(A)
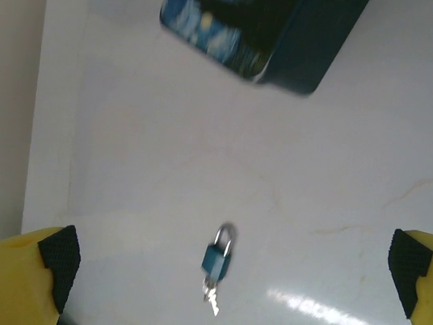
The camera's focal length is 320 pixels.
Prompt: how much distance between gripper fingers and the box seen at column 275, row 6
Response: 14.9 centimeters

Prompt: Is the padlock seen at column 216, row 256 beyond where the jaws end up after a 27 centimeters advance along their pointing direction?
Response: no

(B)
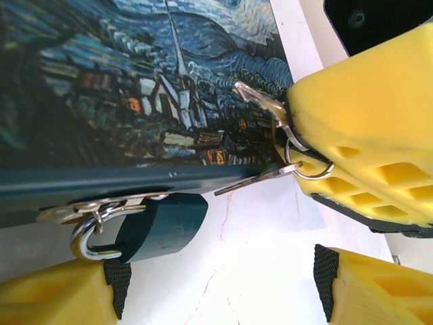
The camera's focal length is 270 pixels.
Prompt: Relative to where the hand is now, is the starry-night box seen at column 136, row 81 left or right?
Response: left

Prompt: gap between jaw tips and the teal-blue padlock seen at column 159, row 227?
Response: 2.9 centimeters

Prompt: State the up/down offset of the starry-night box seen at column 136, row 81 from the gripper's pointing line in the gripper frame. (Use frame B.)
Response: 6.3 centimeters up

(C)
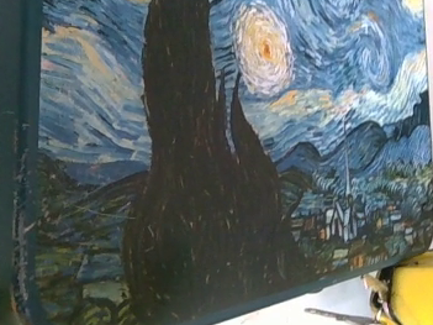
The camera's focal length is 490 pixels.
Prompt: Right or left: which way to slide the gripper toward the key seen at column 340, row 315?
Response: right

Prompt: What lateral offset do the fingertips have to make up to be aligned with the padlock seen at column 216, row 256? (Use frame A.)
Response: 1.5 centimeters left

